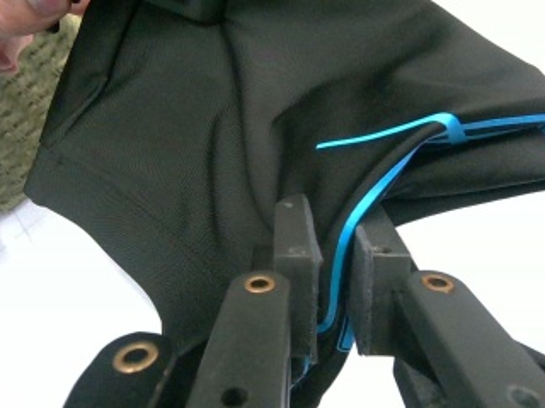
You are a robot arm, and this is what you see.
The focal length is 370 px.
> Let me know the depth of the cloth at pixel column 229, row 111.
Roughly 15.6cm
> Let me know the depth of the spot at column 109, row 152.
Roughly 16.7cm
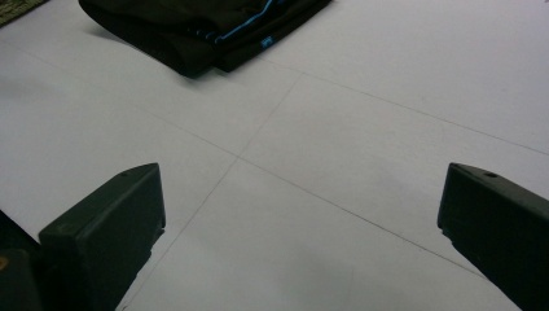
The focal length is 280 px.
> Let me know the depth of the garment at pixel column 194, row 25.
Roughly 22.2cm
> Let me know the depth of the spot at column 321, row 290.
Roughly 14.5cm
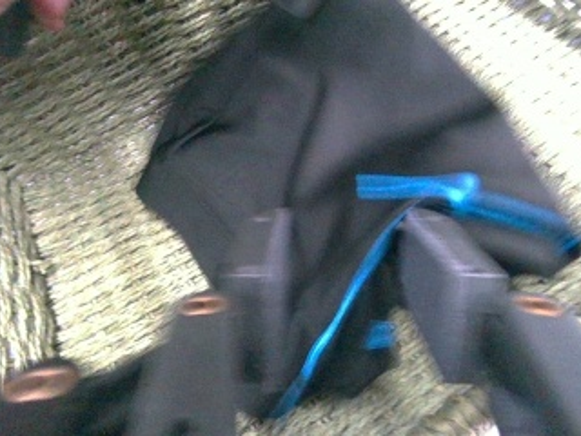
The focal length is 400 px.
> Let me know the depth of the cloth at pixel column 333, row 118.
Roughly 22.1cm
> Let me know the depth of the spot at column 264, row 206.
Roughly 20.7cm
